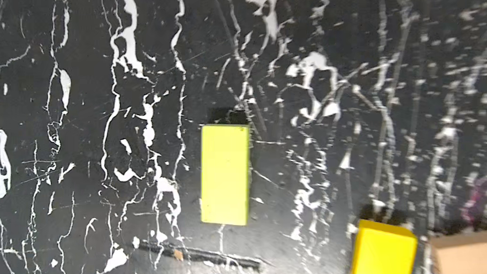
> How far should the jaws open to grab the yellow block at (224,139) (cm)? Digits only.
3.1
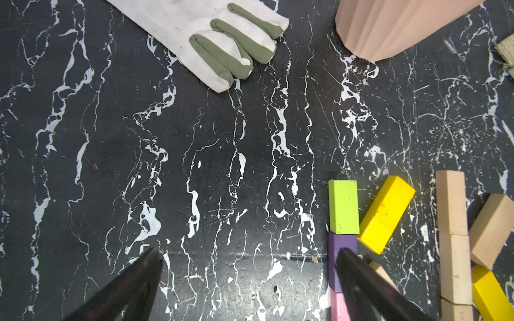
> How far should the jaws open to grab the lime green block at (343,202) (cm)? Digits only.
3.3
